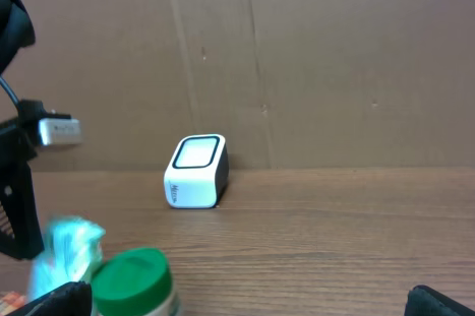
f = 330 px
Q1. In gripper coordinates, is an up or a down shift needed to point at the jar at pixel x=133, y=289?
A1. down

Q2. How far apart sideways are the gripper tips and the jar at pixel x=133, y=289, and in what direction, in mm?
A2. 93 left

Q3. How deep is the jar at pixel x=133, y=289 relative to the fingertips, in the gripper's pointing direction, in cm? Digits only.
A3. 12.9

